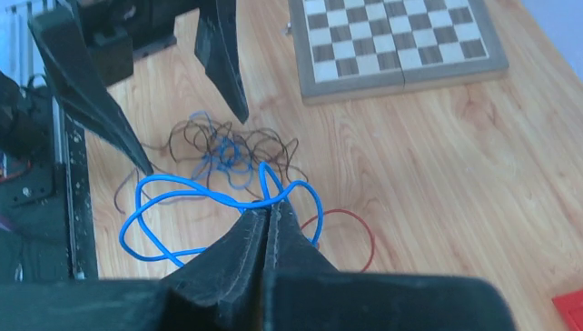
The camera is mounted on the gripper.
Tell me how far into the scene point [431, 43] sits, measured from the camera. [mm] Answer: 563 mm
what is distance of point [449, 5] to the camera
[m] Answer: 0.586 m
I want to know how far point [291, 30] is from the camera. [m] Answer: 0.599 m
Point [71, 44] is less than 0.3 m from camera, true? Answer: yes
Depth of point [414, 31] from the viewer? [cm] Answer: 57.3 cm
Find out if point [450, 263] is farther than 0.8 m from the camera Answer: no
